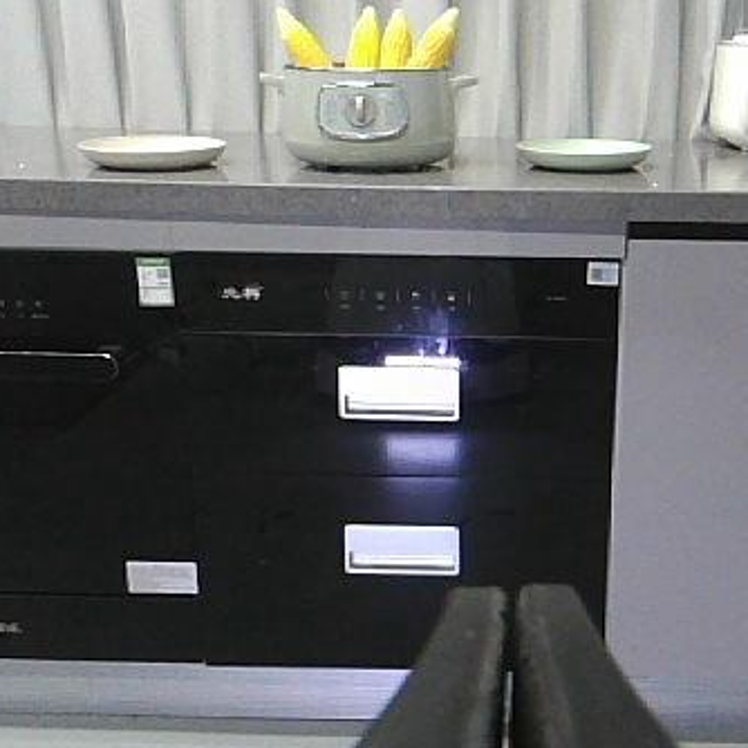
- Measure the pot located at 343,117 to the white plate located at 124,151, straight line. In meters, please. A rough figure will do. Use a full sentence.
- The pot located at 343,117 and the white plate located at 124,151 are 0.3 metres apart.
